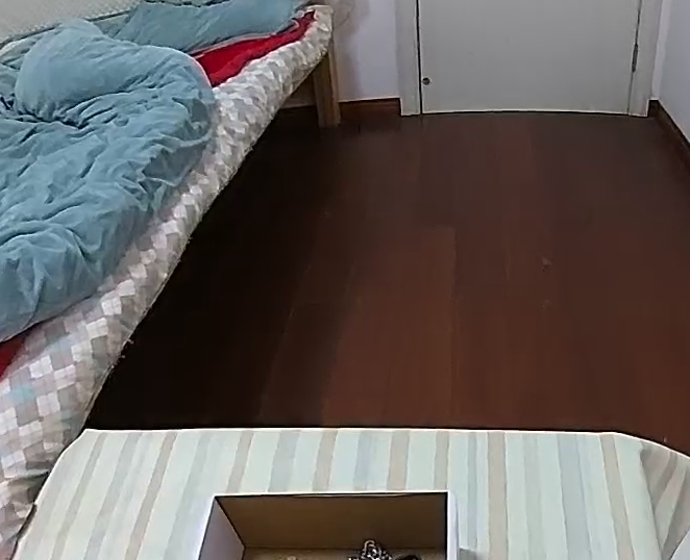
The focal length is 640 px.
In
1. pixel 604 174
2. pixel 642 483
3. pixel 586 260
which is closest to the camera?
pixel 642 483

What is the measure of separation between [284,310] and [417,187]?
0.656m

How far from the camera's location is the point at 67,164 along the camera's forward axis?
40.19 inches

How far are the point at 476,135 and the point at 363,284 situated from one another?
3.162ft

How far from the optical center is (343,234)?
176.5 centimetres

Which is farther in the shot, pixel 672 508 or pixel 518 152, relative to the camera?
pixel 518 152

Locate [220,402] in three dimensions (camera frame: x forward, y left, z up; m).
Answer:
(1.297, 0.260, -0.236)

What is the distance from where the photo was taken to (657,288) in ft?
4.589

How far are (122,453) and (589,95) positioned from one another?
2.241 metres

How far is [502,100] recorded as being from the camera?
2407 mm

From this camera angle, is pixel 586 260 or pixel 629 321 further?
pixel 586 260

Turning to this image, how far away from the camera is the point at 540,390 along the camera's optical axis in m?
1.177

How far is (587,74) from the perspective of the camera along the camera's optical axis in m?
2.276

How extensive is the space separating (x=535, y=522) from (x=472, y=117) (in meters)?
2.142

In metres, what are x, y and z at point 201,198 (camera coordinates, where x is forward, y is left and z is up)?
(1.156, 0.264, 0.156)

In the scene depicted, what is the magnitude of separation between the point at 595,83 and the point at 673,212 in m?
0.835

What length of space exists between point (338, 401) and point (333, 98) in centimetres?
151.1

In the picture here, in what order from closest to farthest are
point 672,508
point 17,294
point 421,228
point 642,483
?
1. point 642,483
2. point 672,508
3. point 17,294
4. point 421,228

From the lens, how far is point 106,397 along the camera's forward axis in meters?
1.375

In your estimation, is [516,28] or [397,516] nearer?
[397,516]

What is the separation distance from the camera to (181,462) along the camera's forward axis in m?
0.578

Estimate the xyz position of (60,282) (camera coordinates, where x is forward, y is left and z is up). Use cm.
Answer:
(77.8, 36.8, 1.9)

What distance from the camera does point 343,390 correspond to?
1262 mm
